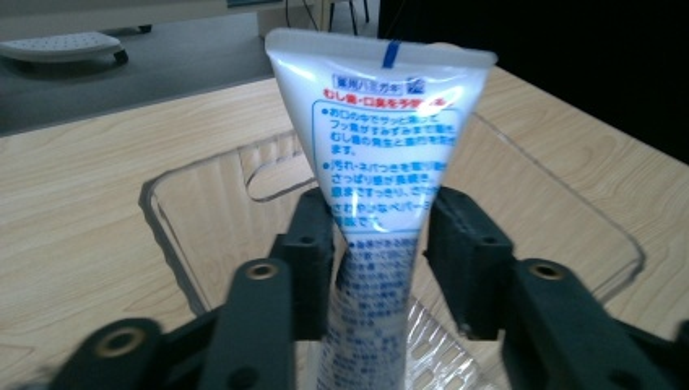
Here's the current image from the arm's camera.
the depth at the white toothpaste tube located at (382, 137)?
a. 11 in
b. 2 in
c. 6 in
d. 4 in
=> d
the depth at point (239, 20)?
a. 75 in
b. 26 in
c. 44 in
d. 15 in
=> a
the depth at point (668, 181)?
a. 12 in
b. 7 in
=> a
